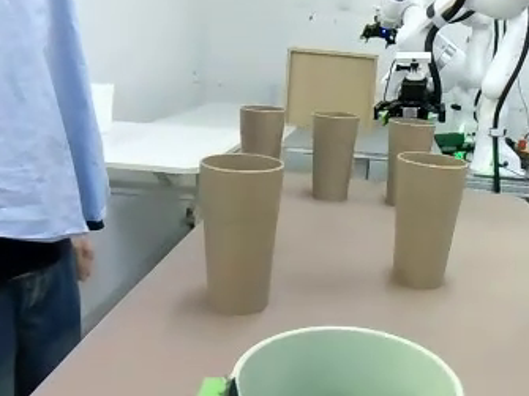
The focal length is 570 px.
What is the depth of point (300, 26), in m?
3.74
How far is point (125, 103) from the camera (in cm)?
251.4
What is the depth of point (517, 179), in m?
2.23
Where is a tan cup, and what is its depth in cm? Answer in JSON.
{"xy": [237, 183], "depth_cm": 54.4}
